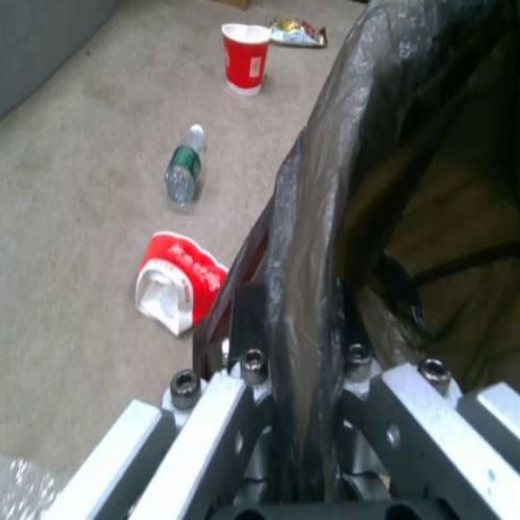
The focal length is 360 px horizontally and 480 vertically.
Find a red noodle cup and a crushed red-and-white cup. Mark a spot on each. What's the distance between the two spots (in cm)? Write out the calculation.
Red noodle cup: at (245, 40), depth ≈ 90.5 cm
Crushed red-and-white cup: at (180, 282), depth ≈ 51.3 cm
Gap across the image ≈ 45.5 cm
Depth gap = 90.5 − 51.3 = 39.2 cm
Distance = √(gap across the image² + depth gap²) = √(45.5² + 39.2²) = 60.1 cm
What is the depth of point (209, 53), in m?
1.066
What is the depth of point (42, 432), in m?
0.434
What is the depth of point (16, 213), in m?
0.617
